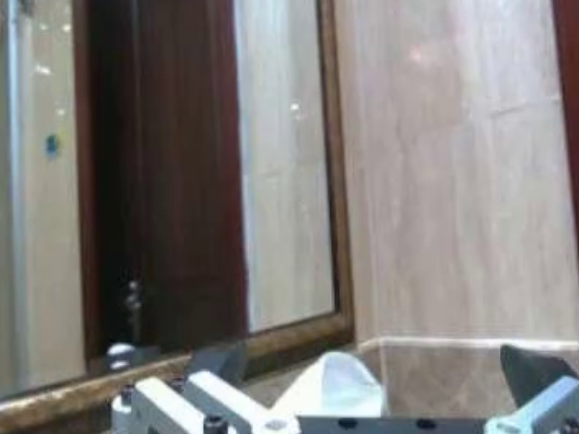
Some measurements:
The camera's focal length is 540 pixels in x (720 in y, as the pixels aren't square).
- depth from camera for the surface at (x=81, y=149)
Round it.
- 1.72 metres
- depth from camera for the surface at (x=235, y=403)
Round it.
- 0.15 metres
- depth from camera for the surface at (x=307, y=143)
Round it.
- 1.17 metres
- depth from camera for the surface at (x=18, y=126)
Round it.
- 2.05 metres
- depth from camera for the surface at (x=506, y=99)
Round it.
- 0.87 metres
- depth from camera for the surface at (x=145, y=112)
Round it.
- 1.68 metres
